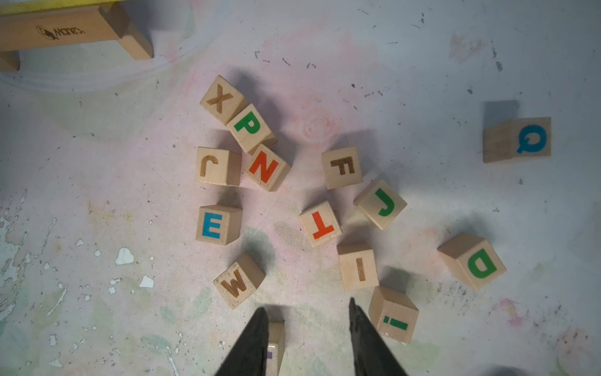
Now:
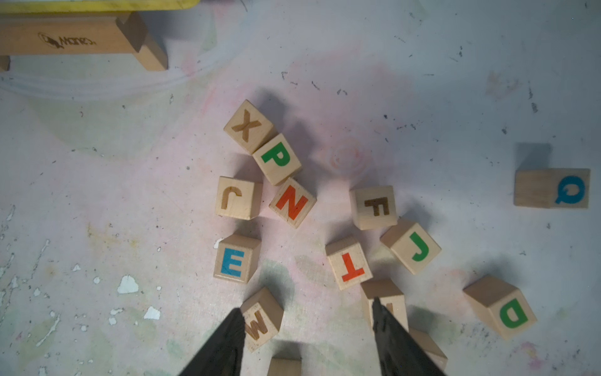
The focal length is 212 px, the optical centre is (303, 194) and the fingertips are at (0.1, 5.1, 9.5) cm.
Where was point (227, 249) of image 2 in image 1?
[207, 213]
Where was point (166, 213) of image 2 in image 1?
[156, 189]
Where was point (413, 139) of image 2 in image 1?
[381, 105]
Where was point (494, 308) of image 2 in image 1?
[462, 259]
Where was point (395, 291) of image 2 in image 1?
[365, 248]
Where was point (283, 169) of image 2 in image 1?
[254, 136]
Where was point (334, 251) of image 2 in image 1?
[305, 211]
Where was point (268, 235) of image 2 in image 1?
[248, 204]
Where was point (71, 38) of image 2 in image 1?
[64, 29]
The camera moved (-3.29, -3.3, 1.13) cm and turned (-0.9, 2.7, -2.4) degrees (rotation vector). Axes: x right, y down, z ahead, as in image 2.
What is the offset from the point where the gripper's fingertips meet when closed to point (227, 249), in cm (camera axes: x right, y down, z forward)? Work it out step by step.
In image 1: (207, 213)
Lens distortion: small
Corrected for the turn = (207, 213) rotated by (0.9, -2.7, 2.4) degrees = (194, 206)
Disparity in y = 206 - 249 = -43 px
Pixels from centre = 206 - 194 = 12 px
Depth = (focal length * move down - pixels from centre * move ahead) / disparity = (212 * (-3.3) - 12 * 1.13) / (-43) = (-699.6 - 13.56) / (-43) = -713.16 / (-43) = 16.6 cm
Right of the camera ~ -6.0 cm
Down from the camera ~ 4.0 cm
Offset = (right, down, depth) - fingertips = (-6.0, 4.0, 16.6) - (0.1, 5.1, 9.5) = (-6.1, -1.1, 7.1) cm
Is that point where the fingertips would close? no
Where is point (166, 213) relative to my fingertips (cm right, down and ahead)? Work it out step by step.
In image 1: (156, 189)
Lens distortion: small
Corrected for the turn = (156, 189) rotated by (0.9, -2.7, 2.4) degrees = (141, 179)
Disparity in y = 179 - 213 = -34 px
Pixels from centre = 179 - 194 = -15 px
Depth = (focal length * move down - pixels from centre * move ahead) / disparity = (212 * (-3.3) - (-15) * 1.13) / (-34) = (-699.6 - (-16.95)) / (-34) = -682.65 / (-34) = 20.1 cm
Right of the camera ~ -13.1 cm
Down from the camera ~ 1.7 cm
Offset = (right, down, depth) - fingertips = (-13.1, 1.7, 20.1) - (0.1, 5.1, 9.5) = (-13.2, -3.4, 10.6) cm
Is that point where the fingertips would close? no
